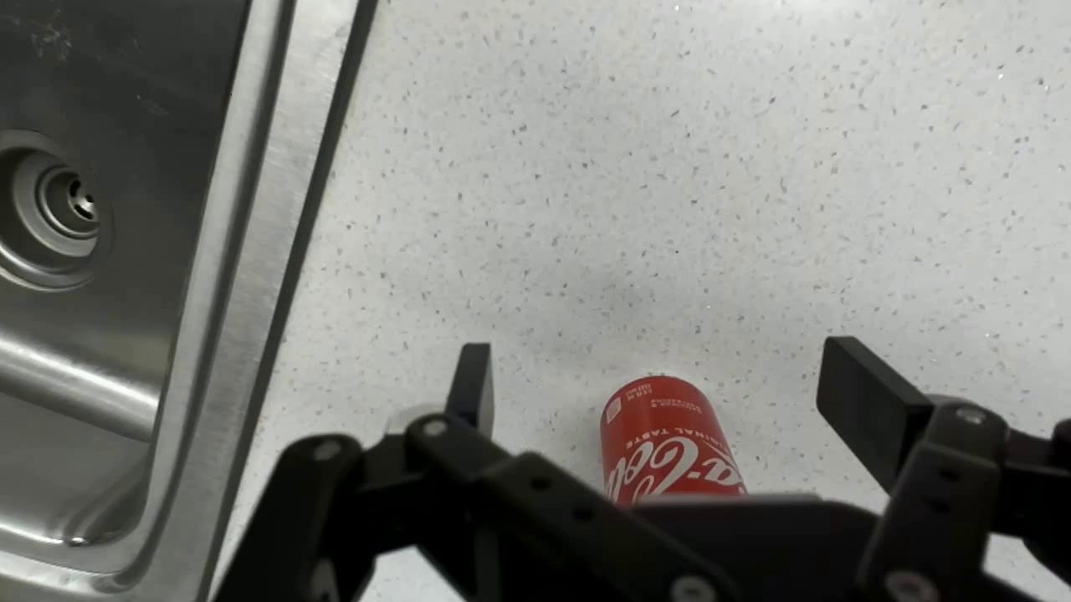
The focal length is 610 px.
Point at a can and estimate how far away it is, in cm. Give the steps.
Location: (665, 435)
Edges: (601, 443), (722, 433)
Span in the image = √((722 − 601)² + (443 − 433)²) = 121 px
Physical span ≈ 5.4 cm
Distance from the camera = focal length × physical span ÷ span in the image = 610 × 5.4 ÷ 121 = 27.2 cm
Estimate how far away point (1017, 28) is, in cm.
24.1
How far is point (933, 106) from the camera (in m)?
0.252
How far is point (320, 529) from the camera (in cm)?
8.9
